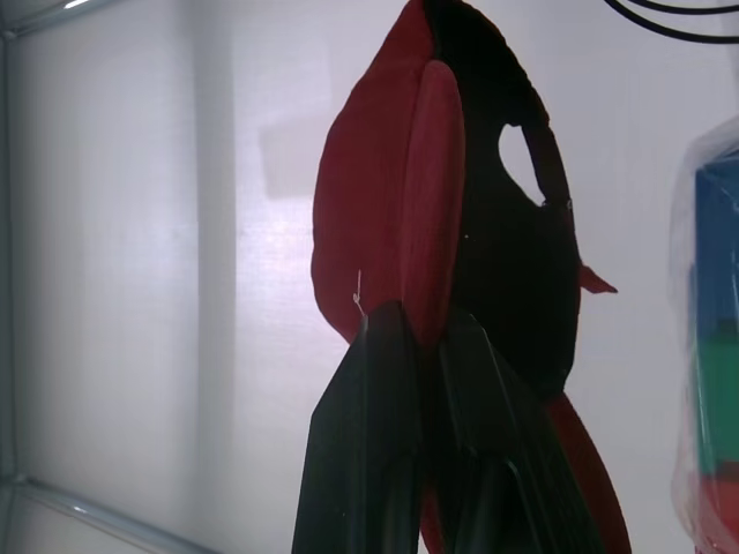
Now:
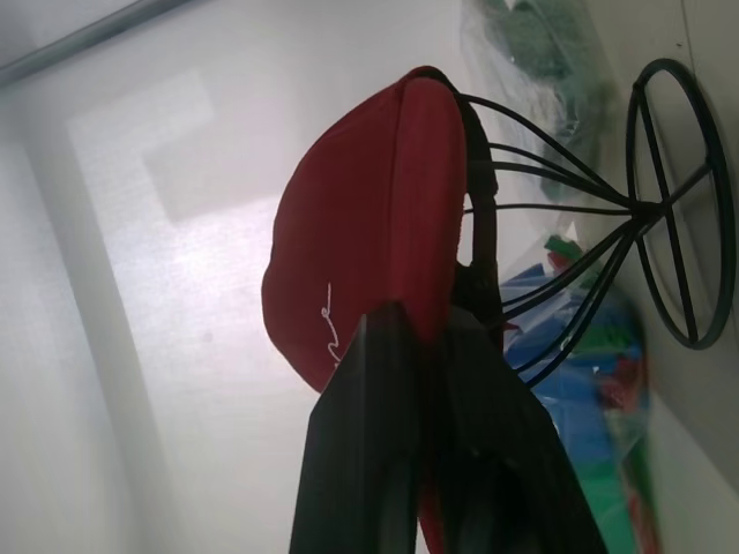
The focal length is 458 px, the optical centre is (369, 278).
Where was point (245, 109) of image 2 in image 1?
out of view
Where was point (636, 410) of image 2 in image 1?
out of view
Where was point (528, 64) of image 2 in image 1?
out of view
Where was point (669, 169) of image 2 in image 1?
out of view
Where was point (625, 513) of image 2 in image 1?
out of view
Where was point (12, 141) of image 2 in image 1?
out of view
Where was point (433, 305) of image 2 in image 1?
on the gripper
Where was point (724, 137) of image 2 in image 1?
out of view
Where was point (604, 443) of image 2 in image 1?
out of view
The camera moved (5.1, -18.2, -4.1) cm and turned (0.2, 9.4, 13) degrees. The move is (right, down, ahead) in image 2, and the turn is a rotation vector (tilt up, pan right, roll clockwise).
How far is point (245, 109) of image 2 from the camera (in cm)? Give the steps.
Match in image 1: out of view, so can't triangulate
Depth: about 71.0 cm
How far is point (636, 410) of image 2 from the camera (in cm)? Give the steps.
Match in image 1: out of view, so can't triangulate
Depth: about 38.0 cm
